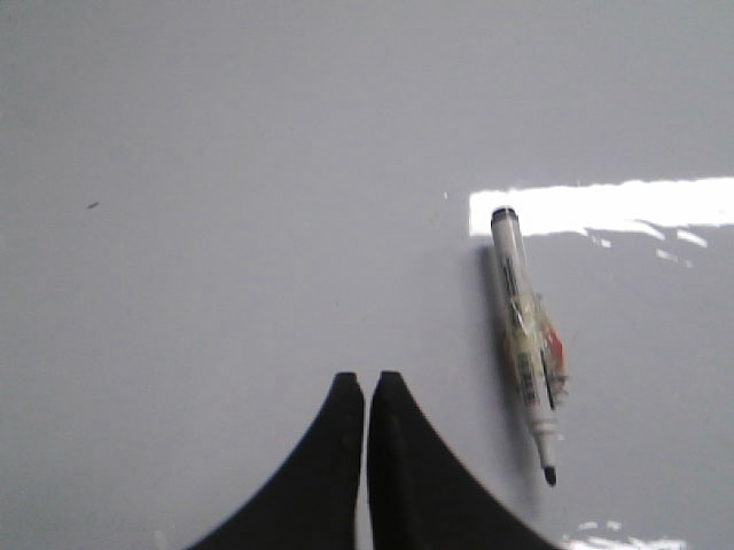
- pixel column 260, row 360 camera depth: 306 millimetres
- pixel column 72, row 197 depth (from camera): 362 millimetres
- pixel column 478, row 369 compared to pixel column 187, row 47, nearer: pixel column 478, row 369
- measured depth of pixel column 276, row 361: 305 millimetres
